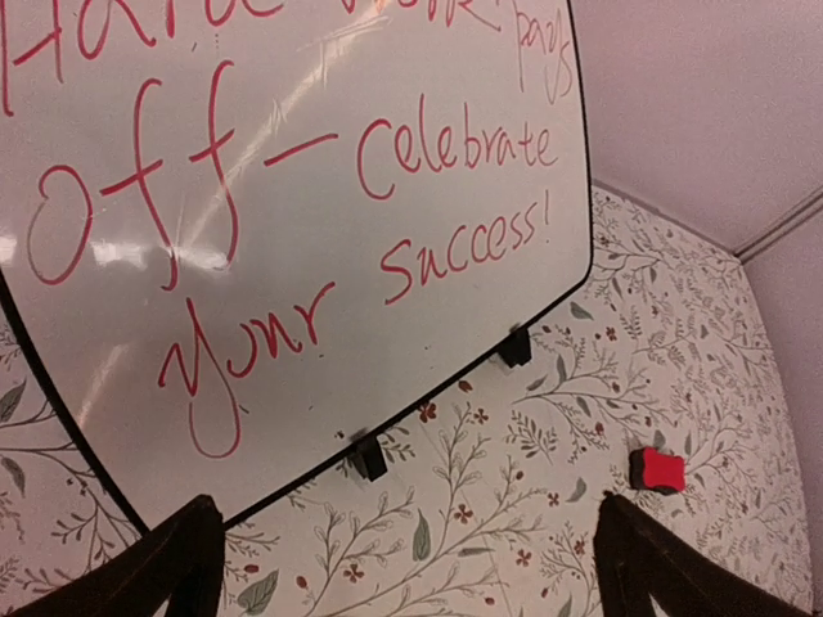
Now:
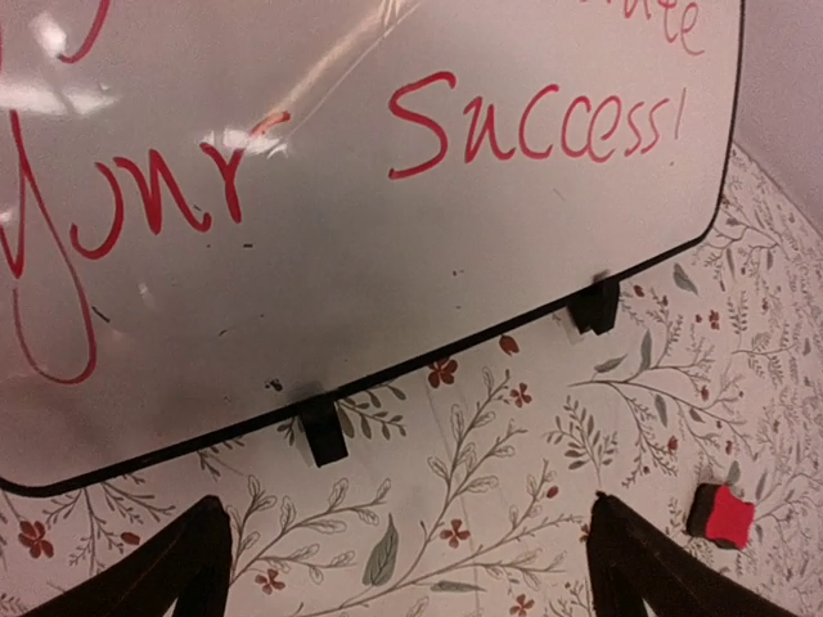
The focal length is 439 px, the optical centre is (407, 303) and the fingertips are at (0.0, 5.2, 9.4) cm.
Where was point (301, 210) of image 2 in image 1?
[345, 331]
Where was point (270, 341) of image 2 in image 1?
[336, 407]
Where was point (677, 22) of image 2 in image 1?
[534, 149]
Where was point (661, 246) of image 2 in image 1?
[552, 296]
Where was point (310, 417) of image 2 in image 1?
[364, 448]
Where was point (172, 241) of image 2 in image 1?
[283, 360]
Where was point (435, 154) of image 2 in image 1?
[406, 285]
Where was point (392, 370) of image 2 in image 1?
[402, 413]
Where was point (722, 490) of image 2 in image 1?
[649, 452]
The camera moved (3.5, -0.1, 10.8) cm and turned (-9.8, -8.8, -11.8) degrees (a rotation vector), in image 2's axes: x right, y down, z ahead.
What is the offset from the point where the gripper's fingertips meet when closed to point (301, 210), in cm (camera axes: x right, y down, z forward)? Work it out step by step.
Same point in image 1: (345, 331)
Lens distortion: small
Without the rotation = (345, 331) rotated by (9.8, 8.8, 11.8) degrees = (416, 250)
Parallax in x = 416 − 301 = 115 px
Pixels from centre = 416 − 407 = 9 px
Depth = (focal length × move right − pixels from centre × move ahead) / parallax = (439 × 3.5 − 9 × 10.8) / 115 = (1536.5 − 97.2) / 115 = 1439.3 / 115 = 12.5 cm
Right of the camera = (x − centre x) × depth / focal length = (301 − 407) × 12.5 / 439 = -3.0 cm
Down from the camera = (y − centre y) × depth / focal length = (210 − 303) × 12.5 / 439 = -2.6 cm
Offset = (right, down, depth) − fingertips = (-3.0, -2.6, 12.5) − (0.0, 5.2, 9.4) = (-3.0, -7.8, 3.1) cm
Between the fingers? no
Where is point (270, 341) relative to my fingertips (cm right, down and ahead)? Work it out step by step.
Same point in image 1: (336, 407)
Lens distortion: small
Without the rotation = (336, 407) rotated by (9.8, 8.8, 11.8) degrees = (393, 320)
Parallax in x = 393 − 270 = 123 px
Pixels from centre = 393 − 407 = -14 px
Depth = (focal length × move right − pixels from centre × move ahead) / parallax = (439 × 3.5 − (-14) × 10.8) / 123 = (1536.5 − (-151.2)) / 123 = 1687.7 / 123 = 13.7 cm
Right of the camera = (x − centre x) × depth / focal length = (270 − 407) × 13.7 / 439 = -4.3 cm
Down from the camera = (y − centre y) × depth / focal length = (341 − 303) × 13.7 / 439 = 1.2 cm
Offset = (right, down, depth) − fingertips = (-4.3, 1.2, 13.7) − (0.0, 5.2, 9.4) = (-4.3, -4.0, 4.3) cm
Between the fingers? no
